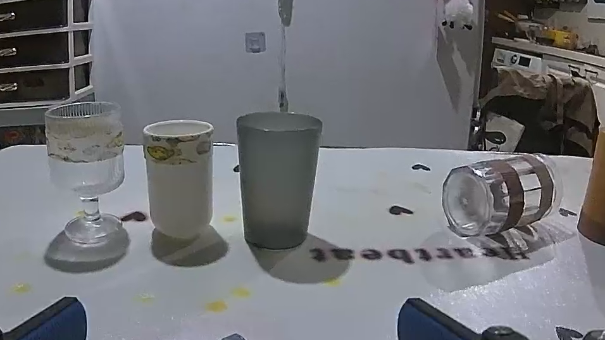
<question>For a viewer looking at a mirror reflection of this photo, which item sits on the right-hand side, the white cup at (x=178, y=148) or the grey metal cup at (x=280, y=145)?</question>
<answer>The white cup.</answer>
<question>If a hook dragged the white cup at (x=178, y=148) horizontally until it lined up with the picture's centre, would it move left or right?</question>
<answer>Right.</answer>
